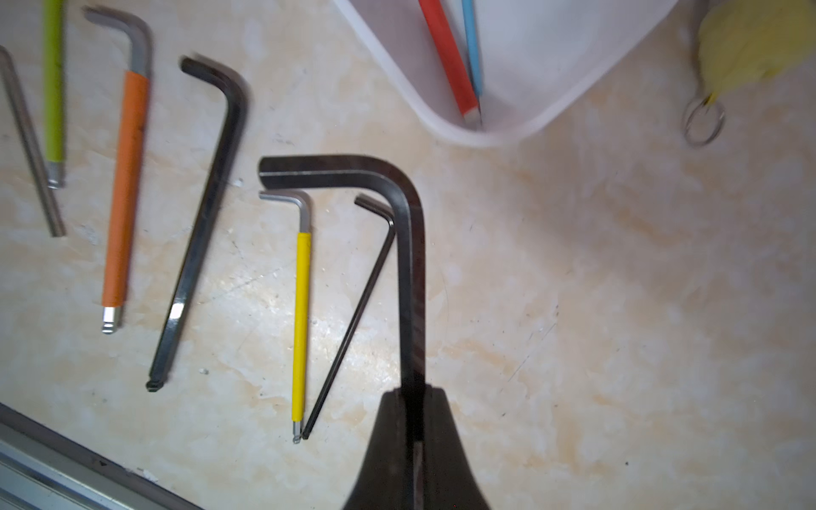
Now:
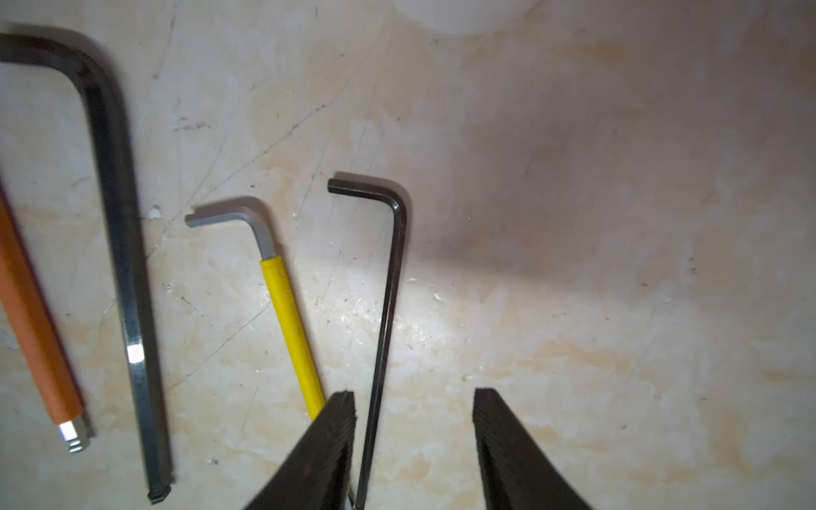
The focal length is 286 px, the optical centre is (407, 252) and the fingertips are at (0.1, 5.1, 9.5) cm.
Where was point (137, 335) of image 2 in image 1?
[194, 257]
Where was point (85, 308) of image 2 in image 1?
[160, 230]
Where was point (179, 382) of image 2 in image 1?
[205, 301]
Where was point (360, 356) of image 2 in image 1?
[341, 315]
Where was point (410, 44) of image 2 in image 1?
[422, 139]
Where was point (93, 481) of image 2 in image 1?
[100, 365]
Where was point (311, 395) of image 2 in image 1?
[299, 334]
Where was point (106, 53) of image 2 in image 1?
[248, 87]
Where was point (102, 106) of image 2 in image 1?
[238, 114]
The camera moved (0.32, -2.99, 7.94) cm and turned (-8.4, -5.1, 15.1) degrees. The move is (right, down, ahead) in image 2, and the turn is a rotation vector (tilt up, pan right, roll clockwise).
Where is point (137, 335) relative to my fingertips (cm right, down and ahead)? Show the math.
Same point in image 1: (194, 257)
Lens distortion: small
Without the rotation = (194, 257) rotated by (8.4, 5.1, -15.1) degrees = (235, 265)
Parallax in x = 235 - 137 = 98 px
Pixels from centre = 235 - 407 = -172 px
Depth = (focal length · move right - pixels from centre · move ahead) / parallax = (286 · 0.32 - (-172) · 7.94) / 98 = (91.52 - (-1365.68)) / 98 = 1457.2 / 98 = 14.9 cm
Right of the camera ≈ -14.1 cm
Down from the camera ≈ 4.0 cm
Offset = (right, down, depth) - fingertips = (-14.1, 4.0, 14.9) - (0.1, 5.1, 9.5) = (-14.2, -1.1, 5.4) cm
Between the fingers? no
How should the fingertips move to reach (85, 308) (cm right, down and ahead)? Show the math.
Same point in image 1: (160, 230)
Lens distortion: small
Without the rotation = (160, 230) rotated by (8.4, 5.1, -15.1) degrees = (197, 249)
Parallax in x = 197 - 85 = 112 px
Pixels from centre = 197 - 407 = -210 px
Depth = (focal length · move right - pixels from centre · move ahead) / parallax = (286 · 0.32 - (-210) · 7.94) / 112 = (91.52 - (-1667.4)) / 112 = 1758.92 / 112 = 15.7 cm
Right of the camera ≈ -17.7 cm
Down from the camera ≈ 2.9 cm
Offset = (right, down, depth) - fingertips = (-17.7, 2.9, 15.7) - (0.1, 5.1, 9.5) = (-17.8, -2.2, 6.2) cm
Between the fingers? no
